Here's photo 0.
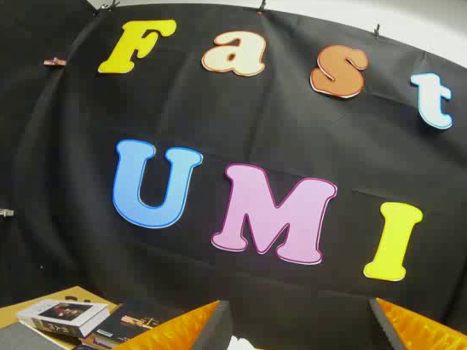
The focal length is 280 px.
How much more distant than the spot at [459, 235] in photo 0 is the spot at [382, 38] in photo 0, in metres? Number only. 0.199
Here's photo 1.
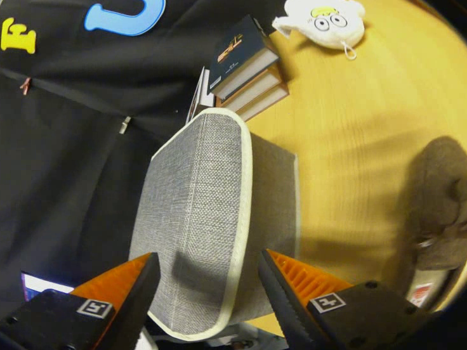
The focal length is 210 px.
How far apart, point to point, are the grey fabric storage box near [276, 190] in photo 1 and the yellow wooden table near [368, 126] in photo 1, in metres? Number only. 0.167
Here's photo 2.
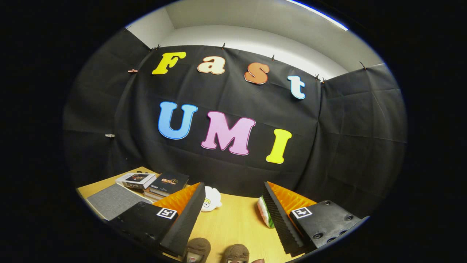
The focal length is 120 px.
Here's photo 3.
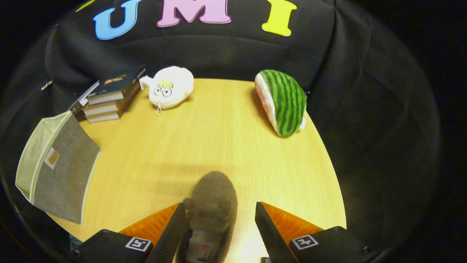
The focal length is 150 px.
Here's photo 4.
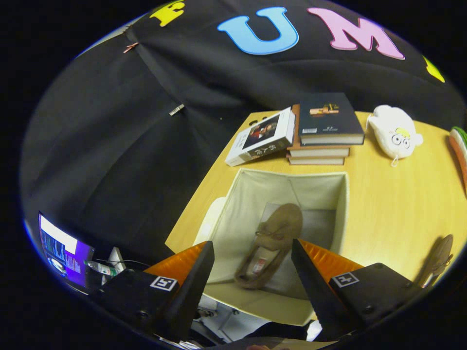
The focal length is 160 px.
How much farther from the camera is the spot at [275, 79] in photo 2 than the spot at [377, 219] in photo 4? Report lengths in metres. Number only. 0.708
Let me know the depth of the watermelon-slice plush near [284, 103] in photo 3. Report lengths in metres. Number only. 0.387
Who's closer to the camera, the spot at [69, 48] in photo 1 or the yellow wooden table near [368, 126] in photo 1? yellow wooden table near [368, 126] in photo 1
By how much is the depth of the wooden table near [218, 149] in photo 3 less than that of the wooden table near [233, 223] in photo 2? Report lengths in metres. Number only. 0.076
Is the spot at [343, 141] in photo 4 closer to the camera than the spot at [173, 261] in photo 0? yes
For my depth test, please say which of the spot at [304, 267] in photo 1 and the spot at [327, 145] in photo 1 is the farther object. spot at [327, 145] in photo 1
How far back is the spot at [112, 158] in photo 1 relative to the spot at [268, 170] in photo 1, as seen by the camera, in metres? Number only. 0.671
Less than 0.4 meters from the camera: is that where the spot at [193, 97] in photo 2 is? no
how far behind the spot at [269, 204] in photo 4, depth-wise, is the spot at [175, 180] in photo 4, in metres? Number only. 0.540
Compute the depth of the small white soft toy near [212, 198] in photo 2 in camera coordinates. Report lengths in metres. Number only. 0.541
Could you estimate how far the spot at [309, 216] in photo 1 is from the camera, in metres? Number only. 0.278
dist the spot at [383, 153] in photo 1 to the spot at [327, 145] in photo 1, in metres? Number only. 0.093
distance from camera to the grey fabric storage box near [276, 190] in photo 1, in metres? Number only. 0.257
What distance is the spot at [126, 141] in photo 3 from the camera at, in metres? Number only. 0.363
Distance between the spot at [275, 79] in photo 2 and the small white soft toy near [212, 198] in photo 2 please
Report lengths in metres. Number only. 1.161
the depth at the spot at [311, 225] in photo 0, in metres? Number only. 0.861
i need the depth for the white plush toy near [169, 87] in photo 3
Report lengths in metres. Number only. 0.441
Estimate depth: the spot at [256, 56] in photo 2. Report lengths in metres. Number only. 0.927
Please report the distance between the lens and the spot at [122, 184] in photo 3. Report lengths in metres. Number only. 0.264
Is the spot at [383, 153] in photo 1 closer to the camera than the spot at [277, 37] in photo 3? yes
